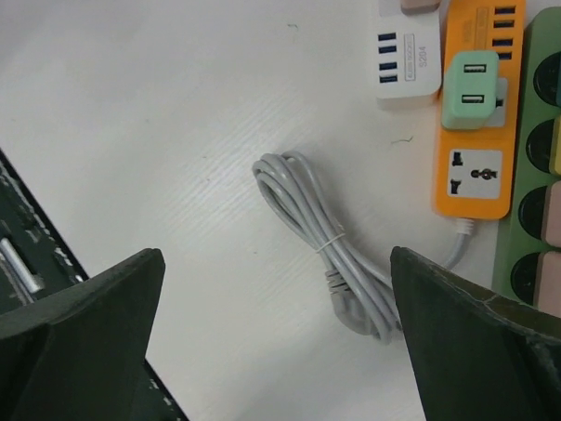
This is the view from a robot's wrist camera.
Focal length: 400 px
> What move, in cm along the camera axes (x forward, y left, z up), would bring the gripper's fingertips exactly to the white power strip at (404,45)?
(14.0, -9.3, 13.6)
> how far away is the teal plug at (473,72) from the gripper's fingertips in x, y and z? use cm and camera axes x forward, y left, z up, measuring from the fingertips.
(8.5, -11.6, 9.7)
